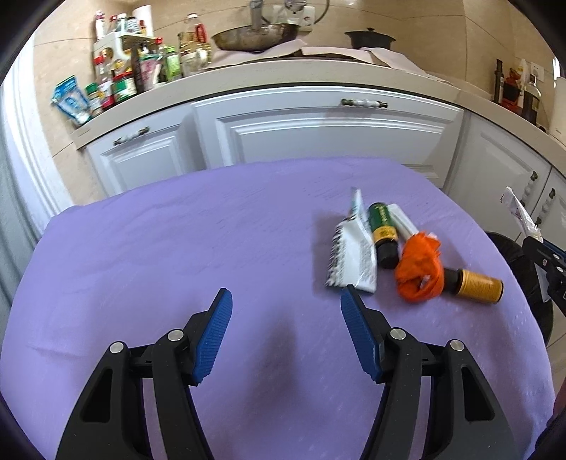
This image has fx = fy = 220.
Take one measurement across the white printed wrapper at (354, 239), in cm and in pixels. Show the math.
Real size ≈ 3.4 cm
Edge pixels: (333, 236), (373, 242)
Size in the image = sqrt((373 - 333)^2 + (242 - 236)^2) = 40 px
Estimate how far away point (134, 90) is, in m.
0.391
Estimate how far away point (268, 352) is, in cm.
13.2
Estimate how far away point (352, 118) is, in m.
0.453
